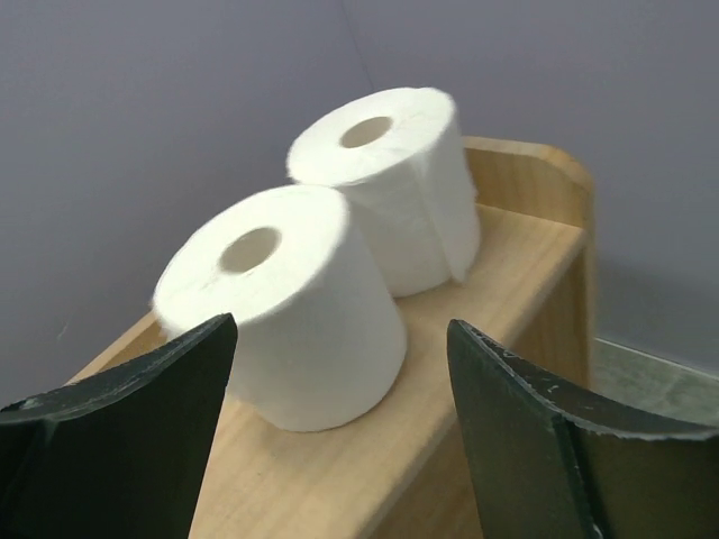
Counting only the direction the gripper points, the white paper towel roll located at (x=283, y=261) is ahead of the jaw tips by 5.3 cm.
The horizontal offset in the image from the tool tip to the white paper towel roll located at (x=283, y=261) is 3.0 cm to the left.
